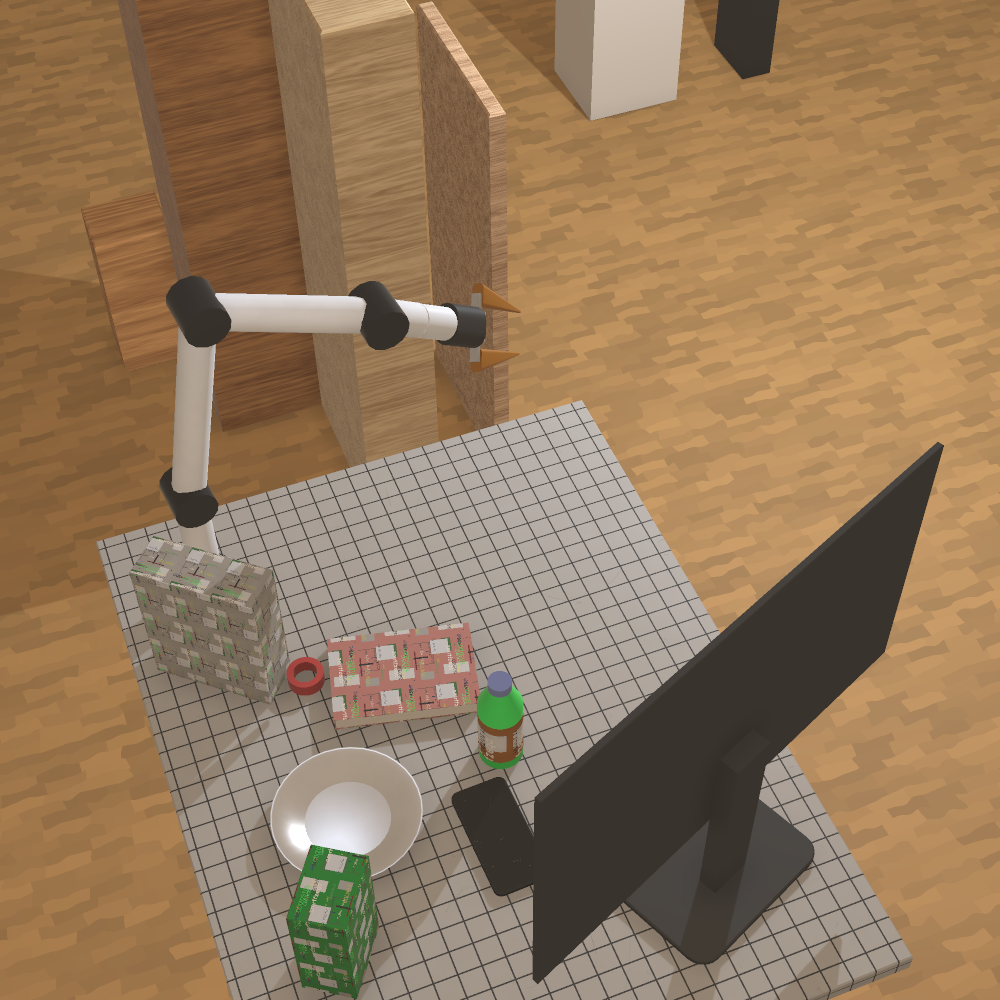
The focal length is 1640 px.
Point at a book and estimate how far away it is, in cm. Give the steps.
Location: (402, 675)
Edges: (331, 684), (475, 667)
Size in the image = √((475 − 331)² + (684 − 667)²) = 145 px
True size ≈ 18.9 cm
Distance = focal length × true size ÷ size in the image = 1640 × 18.9 ÷ 145 = 213.8 cm
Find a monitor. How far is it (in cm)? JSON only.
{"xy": [720, 752], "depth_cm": 174.4}
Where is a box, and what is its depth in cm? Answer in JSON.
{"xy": [333, 921], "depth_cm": 174.9}
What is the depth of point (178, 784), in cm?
206.0
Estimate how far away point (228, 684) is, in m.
2.136
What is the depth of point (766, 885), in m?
1.950
